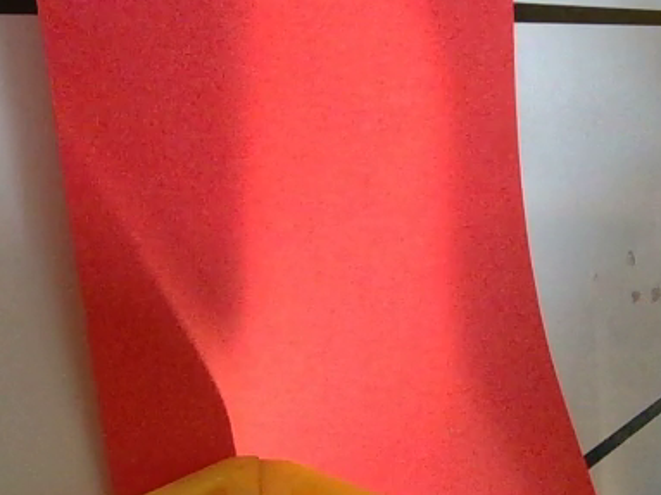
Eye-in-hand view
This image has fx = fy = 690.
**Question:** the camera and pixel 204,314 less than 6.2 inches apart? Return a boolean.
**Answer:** True

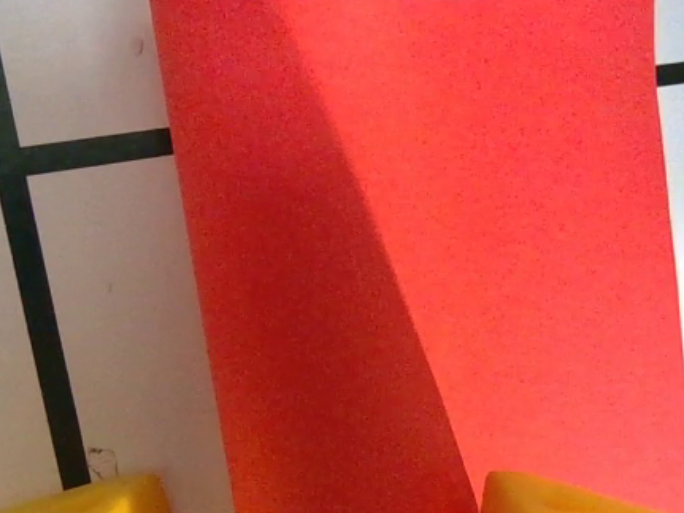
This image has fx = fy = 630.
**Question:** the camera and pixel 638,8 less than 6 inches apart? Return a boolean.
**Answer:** True

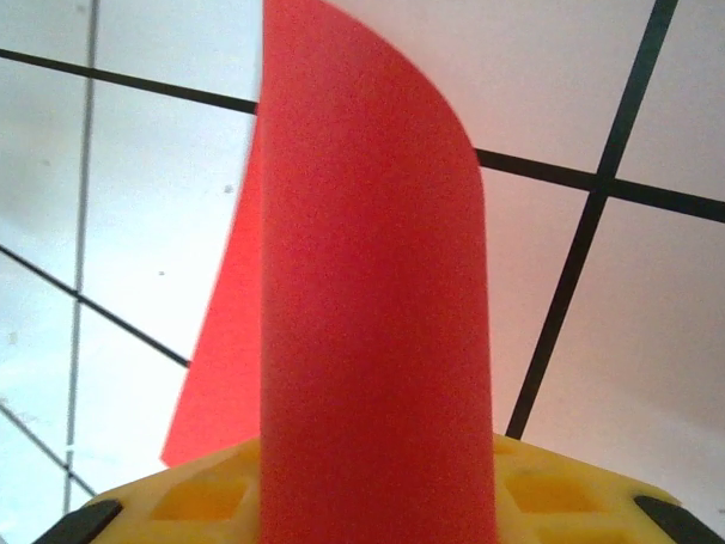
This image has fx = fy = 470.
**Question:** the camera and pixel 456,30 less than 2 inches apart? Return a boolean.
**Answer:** False

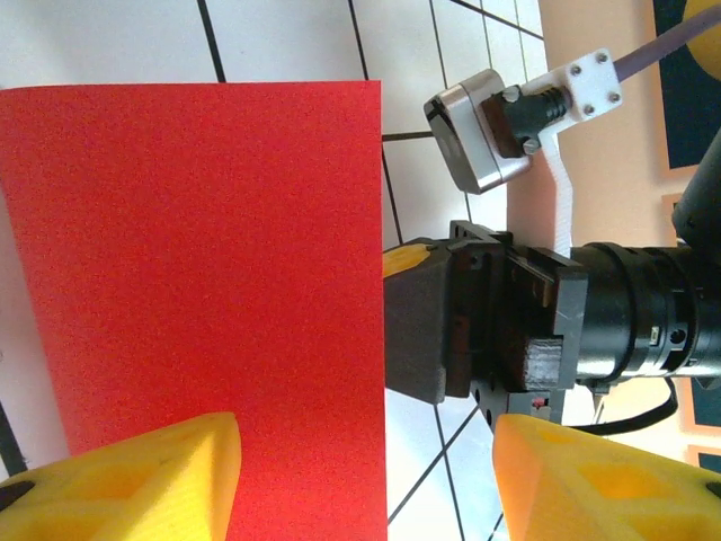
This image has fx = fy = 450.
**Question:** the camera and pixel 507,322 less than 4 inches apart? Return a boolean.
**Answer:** False

